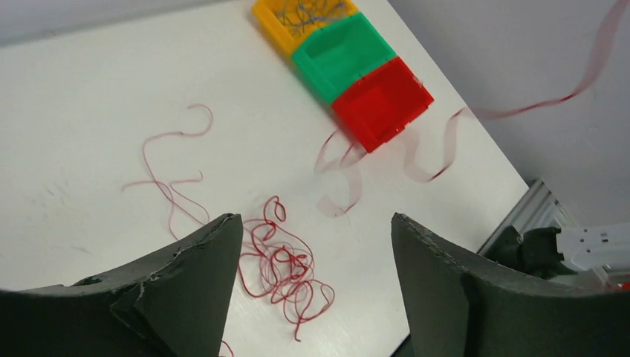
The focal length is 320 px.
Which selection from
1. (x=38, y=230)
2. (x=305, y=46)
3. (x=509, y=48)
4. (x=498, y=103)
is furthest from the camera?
(x=498, y=103)

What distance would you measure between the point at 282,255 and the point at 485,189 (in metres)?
0.502

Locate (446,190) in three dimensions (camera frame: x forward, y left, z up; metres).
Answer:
(0.684, -0.270, -0.017)

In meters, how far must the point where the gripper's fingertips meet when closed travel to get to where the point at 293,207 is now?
0.389

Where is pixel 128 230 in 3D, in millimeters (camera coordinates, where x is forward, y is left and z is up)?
(432, 259, -66)

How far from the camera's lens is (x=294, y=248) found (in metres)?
0.512

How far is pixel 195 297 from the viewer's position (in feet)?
0.309

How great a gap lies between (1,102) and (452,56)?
0.881 meters

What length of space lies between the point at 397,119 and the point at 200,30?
1.382 ft

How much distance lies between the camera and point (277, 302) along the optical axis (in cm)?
47.3

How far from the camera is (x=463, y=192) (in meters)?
0.701

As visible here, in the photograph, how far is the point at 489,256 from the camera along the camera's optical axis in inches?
25.95

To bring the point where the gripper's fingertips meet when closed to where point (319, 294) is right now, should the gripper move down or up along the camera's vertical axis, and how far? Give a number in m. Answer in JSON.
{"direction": "down", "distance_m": 0.157}

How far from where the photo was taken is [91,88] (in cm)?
47.7

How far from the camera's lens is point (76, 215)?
41.5 centimetres

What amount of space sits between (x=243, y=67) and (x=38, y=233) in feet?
1.304

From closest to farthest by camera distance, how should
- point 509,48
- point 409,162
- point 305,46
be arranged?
point 305,46, point 409,162, point 509,48

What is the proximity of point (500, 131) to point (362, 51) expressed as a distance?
0.412 meters

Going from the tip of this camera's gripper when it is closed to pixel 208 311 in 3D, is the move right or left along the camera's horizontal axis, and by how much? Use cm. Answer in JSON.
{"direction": "left", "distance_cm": 3.5}

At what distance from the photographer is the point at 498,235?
2.285ft

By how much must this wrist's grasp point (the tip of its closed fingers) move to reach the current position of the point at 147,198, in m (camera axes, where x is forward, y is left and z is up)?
(0.305, 0.243, -0.005)

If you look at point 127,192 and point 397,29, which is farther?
point 397,29

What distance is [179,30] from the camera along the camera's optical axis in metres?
0.567

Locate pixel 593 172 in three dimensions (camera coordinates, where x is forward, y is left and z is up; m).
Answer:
(0.736, -0.634, 0.021)

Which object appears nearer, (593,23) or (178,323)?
(178,323)

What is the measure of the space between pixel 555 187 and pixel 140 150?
934 millimetres

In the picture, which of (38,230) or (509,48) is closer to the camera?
(38,230)
